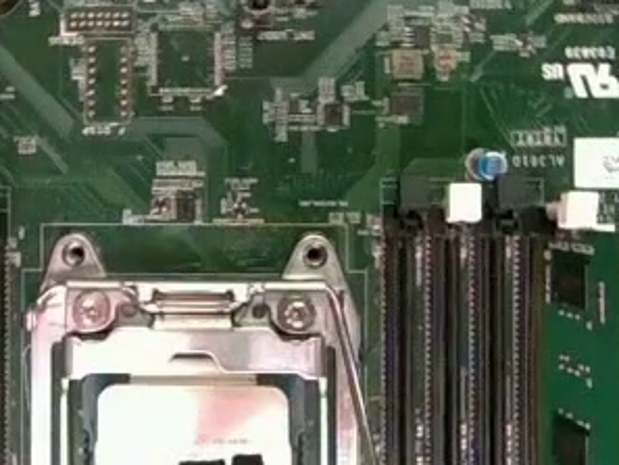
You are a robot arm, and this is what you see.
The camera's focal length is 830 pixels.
The distance between the lens and pixel (480, 407) is 0.198 metres.
The camera's distance to pixel (203, 259) comes out to 0.192 metres.
The straight-line distance between pixel (322, 232) and pixel (5, 107) is 0.080 metres.
The distance from the camera to pixel (388, 215) is 0.196 metres.
Pixel (486, 455) lies at a distance from pixel (388, 215) of about 0.058 metres.
In the real scene, pixel (203, 259) and pixel (480, 407) are separated by 0.071 metres, point to point.
